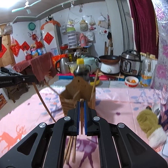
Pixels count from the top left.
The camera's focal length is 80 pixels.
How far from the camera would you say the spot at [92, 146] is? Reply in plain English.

I'd estimate 21.9 cm.

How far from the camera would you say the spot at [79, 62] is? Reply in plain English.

I'd estimate 33.8 cm.

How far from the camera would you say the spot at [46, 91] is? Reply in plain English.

I'd estimate 64.4 cm.

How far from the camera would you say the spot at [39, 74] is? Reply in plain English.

I'd estimate 166.7 cm.

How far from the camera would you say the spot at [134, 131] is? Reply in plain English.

I'd estimate 23.8 cm.

